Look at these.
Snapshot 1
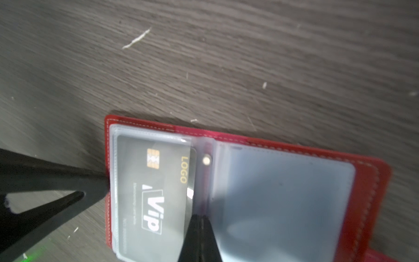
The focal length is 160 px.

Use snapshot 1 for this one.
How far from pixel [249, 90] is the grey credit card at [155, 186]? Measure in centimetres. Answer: Somewhere around 7.7 centimetres.
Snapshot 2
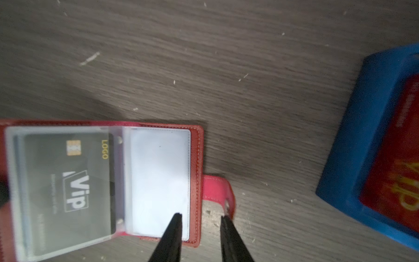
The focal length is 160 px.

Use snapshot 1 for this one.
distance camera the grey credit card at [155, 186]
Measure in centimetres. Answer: Somewhere near 9.7 centimetres.
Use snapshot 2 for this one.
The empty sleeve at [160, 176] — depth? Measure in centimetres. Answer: Its depth is about 13.4 centimetres.
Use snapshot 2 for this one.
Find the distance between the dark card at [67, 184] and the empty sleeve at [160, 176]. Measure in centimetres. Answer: Estimated: 6.3 centimetres.
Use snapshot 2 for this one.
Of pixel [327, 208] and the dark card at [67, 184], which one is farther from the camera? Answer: The more distant is pixel [327, 208].
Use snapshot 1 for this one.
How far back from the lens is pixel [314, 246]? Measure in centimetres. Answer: 7.8 centimetres or so.
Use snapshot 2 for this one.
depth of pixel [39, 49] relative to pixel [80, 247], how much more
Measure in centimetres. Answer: Looks like 3.3 centimetres.
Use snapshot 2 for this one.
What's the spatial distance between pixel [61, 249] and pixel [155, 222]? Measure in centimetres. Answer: Roughly 6.5 centimetres in a straight line.
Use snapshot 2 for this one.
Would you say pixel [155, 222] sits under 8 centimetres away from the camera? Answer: nope
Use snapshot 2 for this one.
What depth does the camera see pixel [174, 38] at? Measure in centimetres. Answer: Close to 13.2 centimetres.
